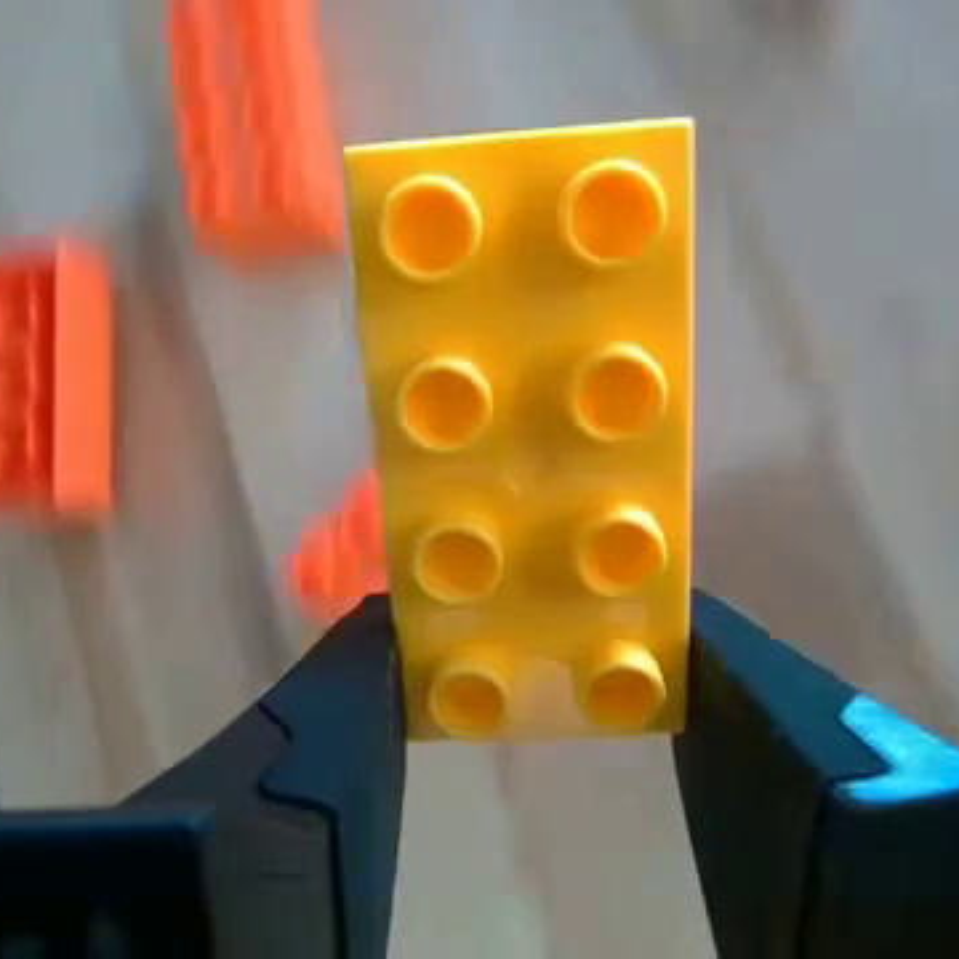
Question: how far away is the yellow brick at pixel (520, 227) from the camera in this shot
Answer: 0.078 m.

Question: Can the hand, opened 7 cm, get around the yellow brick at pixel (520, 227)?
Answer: Yes.

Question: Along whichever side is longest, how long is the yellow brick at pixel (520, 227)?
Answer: 0.059 m.

